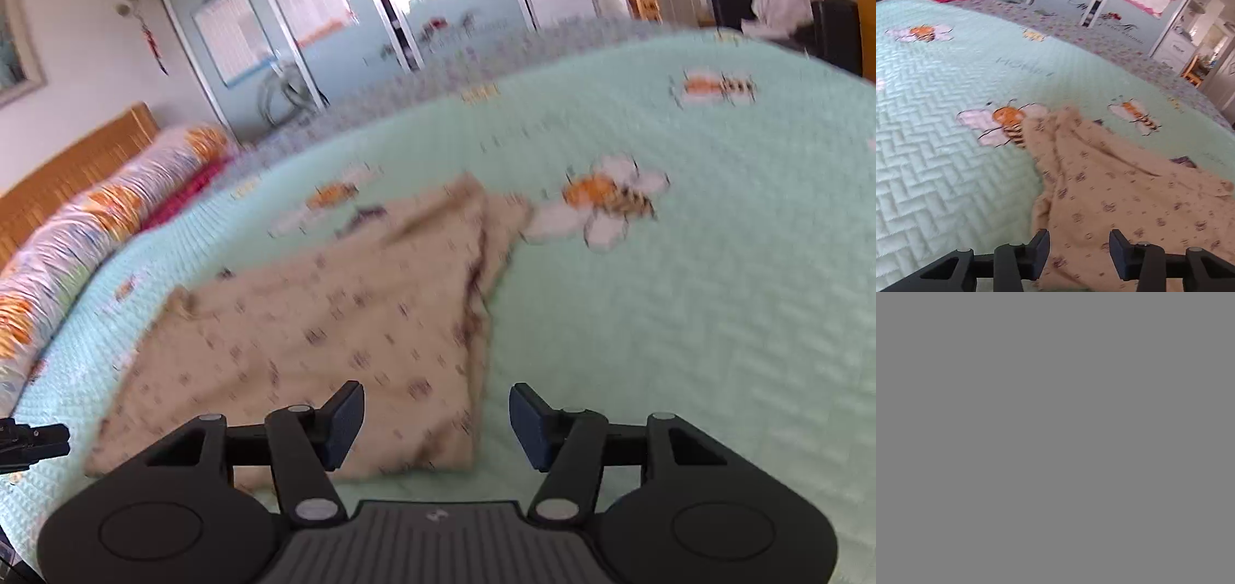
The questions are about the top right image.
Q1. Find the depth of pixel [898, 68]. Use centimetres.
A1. The camera is 33.4 cm from pixel [898, 68].

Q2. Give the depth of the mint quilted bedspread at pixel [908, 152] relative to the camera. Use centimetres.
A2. Approximately 22.7 cm.

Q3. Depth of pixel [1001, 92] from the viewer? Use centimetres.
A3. 39.1 cm or so.

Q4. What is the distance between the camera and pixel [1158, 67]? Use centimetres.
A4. About 131.9 cm.

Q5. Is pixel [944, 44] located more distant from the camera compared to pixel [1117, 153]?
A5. Yes

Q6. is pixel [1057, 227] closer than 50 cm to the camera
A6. Yes

